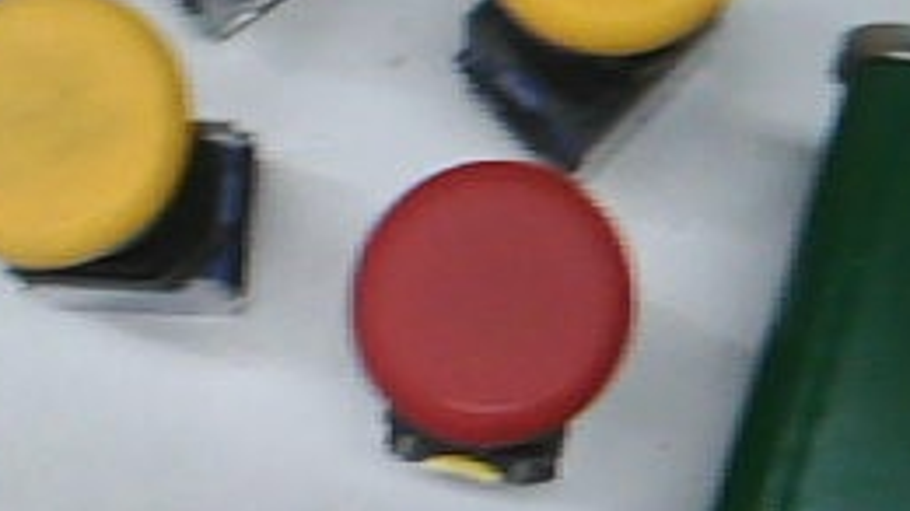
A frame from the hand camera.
(1) If the red button at pixel x=495, y=274 and the yellow button at pixel x=54, y=92 swapped places, on which side of the yellow button at pixel x=54, y=92 would the red button at pixel x=495, y=274 then be in the image, left or right?
Solution: Left.
(2) If a banner gradually covered the image from the bottom up, which of the red button at pixel x=495, y=274 or the yellow button at pixel x=54, y=92 would be hidden first?
Solution: The red button.
(3) Which way does the yellow button at pixel x=54, y=92 slide in the picture if it's pulled away from the red button at pixel x=495, y=274, right or left?
Solution: Left.
(4) If the robot collected items in top-down order as shown in the photo, which of the red button at pixel x=495, y=274 or the yellow button at pixel x=54, y=92 would be collected later?
Solution: The red button.
